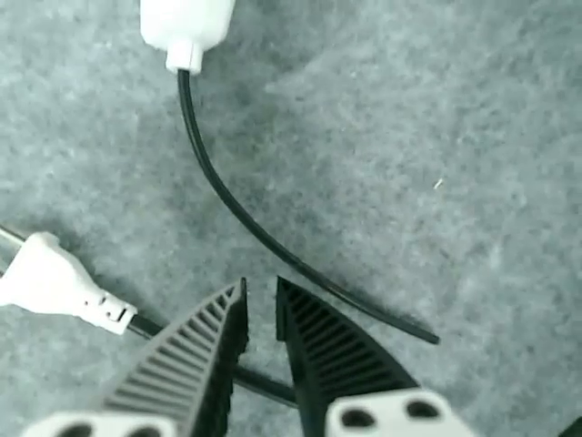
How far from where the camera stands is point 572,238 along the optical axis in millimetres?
153

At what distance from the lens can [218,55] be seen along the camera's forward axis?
0.139m

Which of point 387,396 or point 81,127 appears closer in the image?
point 387,396

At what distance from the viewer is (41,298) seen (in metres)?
0.134

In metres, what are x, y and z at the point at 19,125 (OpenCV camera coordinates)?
(-0.088, -0.031, 0.134)

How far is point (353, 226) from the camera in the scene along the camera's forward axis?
14.5 centimetres

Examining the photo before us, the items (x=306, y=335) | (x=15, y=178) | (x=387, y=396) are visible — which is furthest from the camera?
(x=15, y=178)

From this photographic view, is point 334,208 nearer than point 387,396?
No

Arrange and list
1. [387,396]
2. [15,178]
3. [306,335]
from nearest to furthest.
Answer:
[387,396] < [306,335] < [15,178]

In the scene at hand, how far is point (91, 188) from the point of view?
5.36 inches

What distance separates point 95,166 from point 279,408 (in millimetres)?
103

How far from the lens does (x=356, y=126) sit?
0.472ft

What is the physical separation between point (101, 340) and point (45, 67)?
9.1 centimetres

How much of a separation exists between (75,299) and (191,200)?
49mm

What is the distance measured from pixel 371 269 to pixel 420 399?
72 millimetres

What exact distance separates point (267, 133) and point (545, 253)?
110 millimetres

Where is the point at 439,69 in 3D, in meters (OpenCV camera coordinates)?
(0.053, -0.053, 0.146)

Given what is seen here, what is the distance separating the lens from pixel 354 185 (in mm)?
144

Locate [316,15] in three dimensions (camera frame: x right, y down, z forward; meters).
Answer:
(0.009, -0.070, 0.142)

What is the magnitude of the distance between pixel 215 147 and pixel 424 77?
0.078m

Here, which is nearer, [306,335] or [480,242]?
[306,335]

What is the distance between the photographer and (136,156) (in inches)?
5.41

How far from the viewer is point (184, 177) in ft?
0.456
